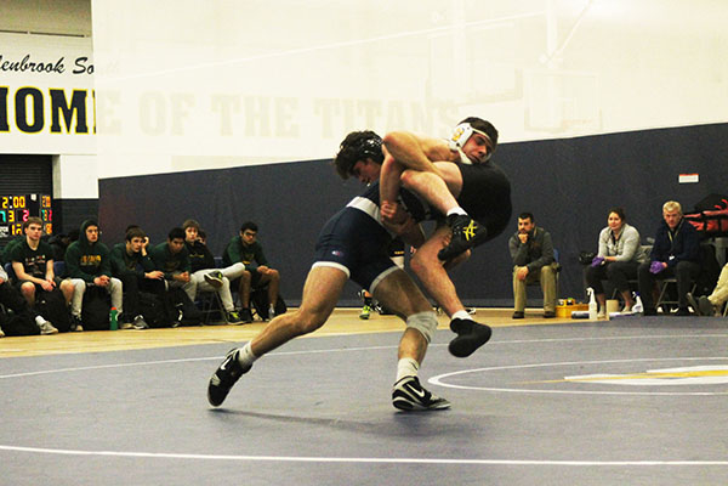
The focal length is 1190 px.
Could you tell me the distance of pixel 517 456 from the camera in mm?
3922

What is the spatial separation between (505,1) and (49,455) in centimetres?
1217

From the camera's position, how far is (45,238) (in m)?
13.8

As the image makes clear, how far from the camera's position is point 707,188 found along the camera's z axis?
1359 centimetres

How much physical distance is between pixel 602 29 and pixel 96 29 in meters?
9.03

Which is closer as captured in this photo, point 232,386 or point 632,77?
point 232,386

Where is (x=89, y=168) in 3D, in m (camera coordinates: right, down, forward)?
(-5.80, -1.57, 25.09)

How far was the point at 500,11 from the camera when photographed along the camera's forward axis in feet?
50.3

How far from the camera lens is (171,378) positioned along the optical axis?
274 inches

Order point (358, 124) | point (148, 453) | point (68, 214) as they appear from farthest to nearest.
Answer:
point (68, 214), point (358, 124), point (148, 453)

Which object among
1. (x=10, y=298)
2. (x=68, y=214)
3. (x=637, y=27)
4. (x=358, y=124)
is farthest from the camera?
(x=68, y=214)

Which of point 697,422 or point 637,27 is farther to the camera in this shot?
point 637,27

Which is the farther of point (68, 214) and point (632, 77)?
point (68, 214)

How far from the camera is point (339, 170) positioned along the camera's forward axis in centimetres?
536

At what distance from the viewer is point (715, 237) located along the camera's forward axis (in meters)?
12.5

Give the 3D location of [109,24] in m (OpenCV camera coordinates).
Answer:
(-4.18, -3.58, 19.56)

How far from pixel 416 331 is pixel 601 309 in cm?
819

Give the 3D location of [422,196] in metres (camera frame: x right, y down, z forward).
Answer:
(0.24, -0.19, 4.86)

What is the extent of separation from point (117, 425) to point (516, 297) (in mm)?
8776

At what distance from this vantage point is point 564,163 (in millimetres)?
14766

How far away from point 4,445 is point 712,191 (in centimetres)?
1063

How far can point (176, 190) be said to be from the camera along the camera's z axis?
18938mm

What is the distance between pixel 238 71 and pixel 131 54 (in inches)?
85.4
